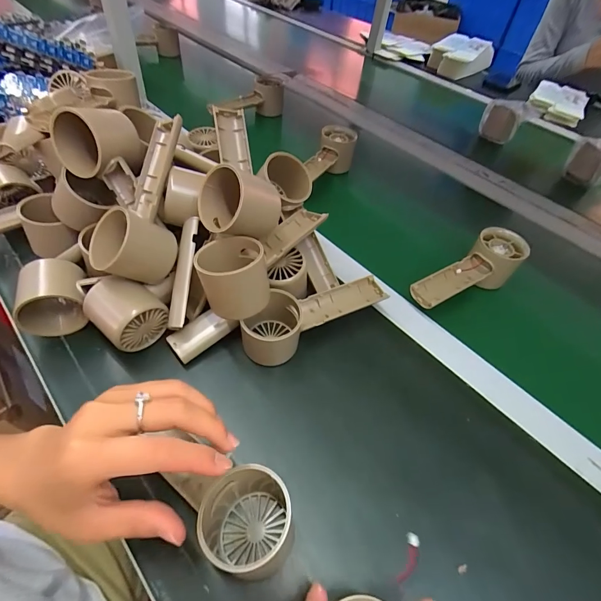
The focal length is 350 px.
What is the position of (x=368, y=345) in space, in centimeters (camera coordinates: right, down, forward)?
(7.1, 4.6, 35.9)

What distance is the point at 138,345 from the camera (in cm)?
33.1

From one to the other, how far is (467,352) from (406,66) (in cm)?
102.2

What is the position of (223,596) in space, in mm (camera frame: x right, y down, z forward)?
(-52, 200, 234)

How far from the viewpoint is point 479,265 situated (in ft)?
1.361

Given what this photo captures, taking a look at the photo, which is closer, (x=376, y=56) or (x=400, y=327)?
(x=400, y=327)

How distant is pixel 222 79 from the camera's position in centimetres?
99.3

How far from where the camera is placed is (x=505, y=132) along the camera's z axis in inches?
28.09

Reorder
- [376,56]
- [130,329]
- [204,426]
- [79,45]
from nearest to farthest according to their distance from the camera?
[204,426], [130,329], [79,45], [376,56]

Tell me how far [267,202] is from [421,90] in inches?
36.95

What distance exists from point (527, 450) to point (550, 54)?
133.8 cm

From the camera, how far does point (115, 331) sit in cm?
31.4

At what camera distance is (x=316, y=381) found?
1.091 feet

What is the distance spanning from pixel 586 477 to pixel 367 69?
1.156 metres

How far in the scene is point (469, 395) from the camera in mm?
336

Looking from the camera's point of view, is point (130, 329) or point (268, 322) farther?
point (268, 322)

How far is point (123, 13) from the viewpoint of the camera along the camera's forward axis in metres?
0.567

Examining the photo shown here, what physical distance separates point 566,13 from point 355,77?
0.638 meters

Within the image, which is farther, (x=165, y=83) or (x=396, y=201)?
(x=165, y=83)

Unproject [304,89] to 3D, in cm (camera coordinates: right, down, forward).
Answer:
(1.0, -50.3, 82.4)

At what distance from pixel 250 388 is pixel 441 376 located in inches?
7.48

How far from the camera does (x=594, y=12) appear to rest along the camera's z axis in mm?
978

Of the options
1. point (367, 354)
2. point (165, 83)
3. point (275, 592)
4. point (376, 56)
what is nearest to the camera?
point (275, 592)
